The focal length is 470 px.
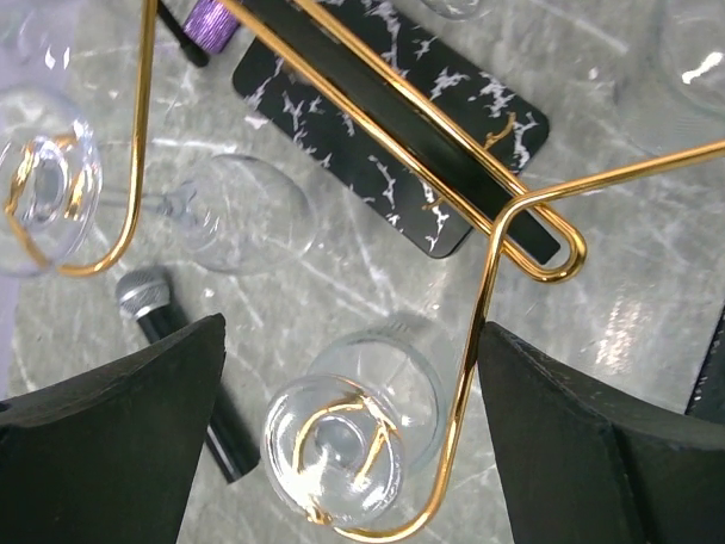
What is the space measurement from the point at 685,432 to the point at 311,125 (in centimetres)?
39.1

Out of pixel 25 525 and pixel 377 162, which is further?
pixel 377 162

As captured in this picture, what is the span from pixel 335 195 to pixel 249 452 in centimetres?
26.8

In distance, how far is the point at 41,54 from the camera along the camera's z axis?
0.530 m

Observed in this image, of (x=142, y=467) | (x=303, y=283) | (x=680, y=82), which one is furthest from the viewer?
(x=303, y=283)

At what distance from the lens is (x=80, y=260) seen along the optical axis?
535mm

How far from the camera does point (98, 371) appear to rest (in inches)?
3.87

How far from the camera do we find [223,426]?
456 mm

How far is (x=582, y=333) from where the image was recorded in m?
0.369

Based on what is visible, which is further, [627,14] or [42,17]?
[42,17]

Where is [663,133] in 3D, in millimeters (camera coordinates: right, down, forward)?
(224, -103, 342)

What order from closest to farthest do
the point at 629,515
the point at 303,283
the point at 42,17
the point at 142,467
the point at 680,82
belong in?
the point at 629,515, the point at 142,467, the point at 680,82, the point at 303,283, the point at 42,17

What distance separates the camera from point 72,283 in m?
0.542

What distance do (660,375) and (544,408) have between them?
1.075 feet

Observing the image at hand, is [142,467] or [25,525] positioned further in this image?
[142,467]

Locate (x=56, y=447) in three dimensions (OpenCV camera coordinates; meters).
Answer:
(-0.047, 0.027, 0.071)

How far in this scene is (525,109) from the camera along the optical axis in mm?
360

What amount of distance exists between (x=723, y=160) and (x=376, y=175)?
0.844 ft

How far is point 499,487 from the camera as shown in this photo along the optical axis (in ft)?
1.306

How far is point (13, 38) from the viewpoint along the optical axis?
505 millimetres

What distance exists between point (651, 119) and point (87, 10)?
0.568m

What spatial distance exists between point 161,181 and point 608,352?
0.454 metres

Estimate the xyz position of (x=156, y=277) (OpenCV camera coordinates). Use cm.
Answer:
(-20.8, 0.5, 47.2)
